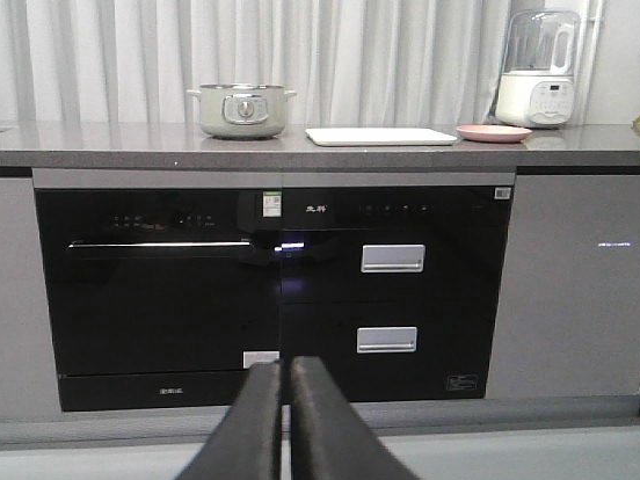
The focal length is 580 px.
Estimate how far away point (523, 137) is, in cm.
153.4
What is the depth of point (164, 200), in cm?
139.4
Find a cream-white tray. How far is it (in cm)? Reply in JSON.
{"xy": [382, 136], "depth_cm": 159.7}
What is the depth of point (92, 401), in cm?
155.9
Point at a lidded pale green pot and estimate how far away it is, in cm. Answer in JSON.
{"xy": [242, 110], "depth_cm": 149.1}
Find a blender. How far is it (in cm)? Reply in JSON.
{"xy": [538, 70], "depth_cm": 185.4}
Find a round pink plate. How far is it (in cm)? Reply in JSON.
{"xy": [492, 132], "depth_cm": 153.8}
